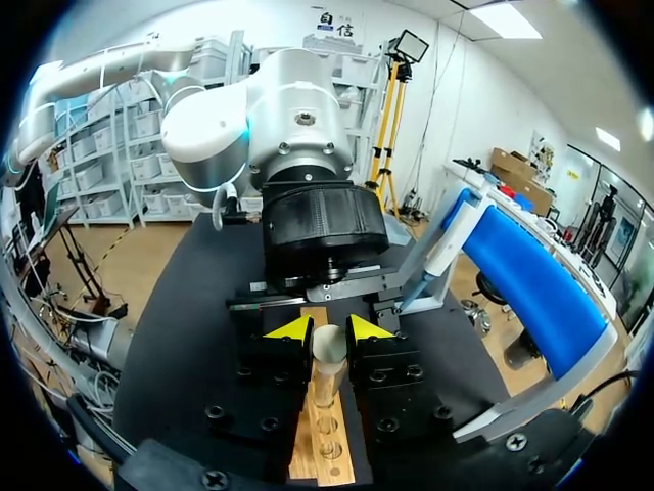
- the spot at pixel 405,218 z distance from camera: 253 cm
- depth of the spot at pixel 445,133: 217 cm
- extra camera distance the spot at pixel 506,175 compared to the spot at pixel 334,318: 183 cm
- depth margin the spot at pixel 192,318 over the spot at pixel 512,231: 15 cm
